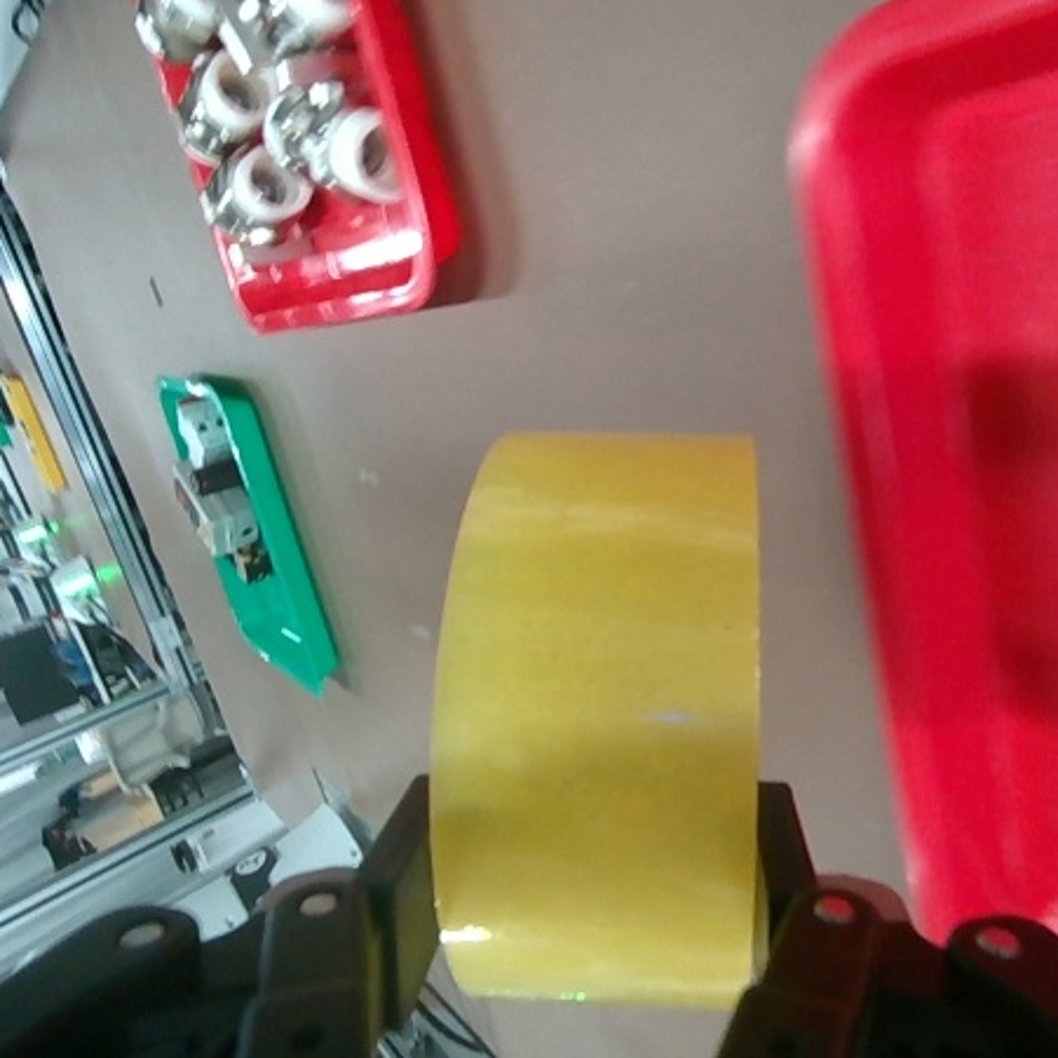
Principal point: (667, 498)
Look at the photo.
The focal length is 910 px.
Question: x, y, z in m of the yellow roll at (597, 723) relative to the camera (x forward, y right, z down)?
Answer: (0.127, -0.010, 0.031)

